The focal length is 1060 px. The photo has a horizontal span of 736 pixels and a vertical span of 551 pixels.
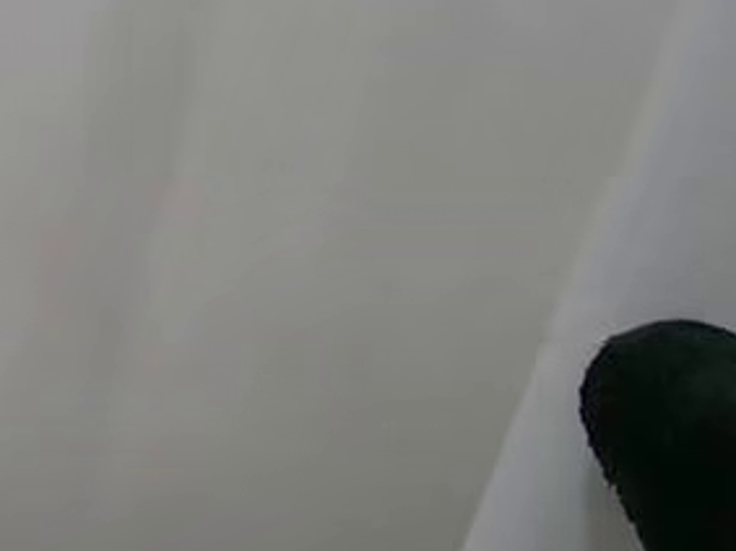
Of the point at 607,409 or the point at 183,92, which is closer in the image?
the point at 607,409

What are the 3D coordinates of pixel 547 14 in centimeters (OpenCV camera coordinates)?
(5.8, -8.6, 36.4)

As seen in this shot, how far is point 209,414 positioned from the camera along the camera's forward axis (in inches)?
15.60

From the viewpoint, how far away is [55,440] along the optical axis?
39.9 centimetres

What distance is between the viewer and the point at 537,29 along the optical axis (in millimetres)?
365

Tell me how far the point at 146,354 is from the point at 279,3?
0.448 feet

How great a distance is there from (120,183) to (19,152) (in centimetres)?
4.0

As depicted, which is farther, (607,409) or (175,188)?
(175,188)

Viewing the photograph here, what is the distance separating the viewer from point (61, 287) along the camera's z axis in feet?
1.279

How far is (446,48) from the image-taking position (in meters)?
0.369

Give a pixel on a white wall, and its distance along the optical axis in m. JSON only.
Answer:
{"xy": [27, 71], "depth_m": 0.374}

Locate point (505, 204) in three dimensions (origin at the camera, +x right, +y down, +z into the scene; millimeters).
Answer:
(46, -25, 378)

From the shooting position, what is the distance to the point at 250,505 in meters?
0.400

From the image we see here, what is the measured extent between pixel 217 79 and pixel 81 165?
59 mm

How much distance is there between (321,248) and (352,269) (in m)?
0.013

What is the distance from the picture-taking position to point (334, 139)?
377mm

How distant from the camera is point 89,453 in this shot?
400 millimetres
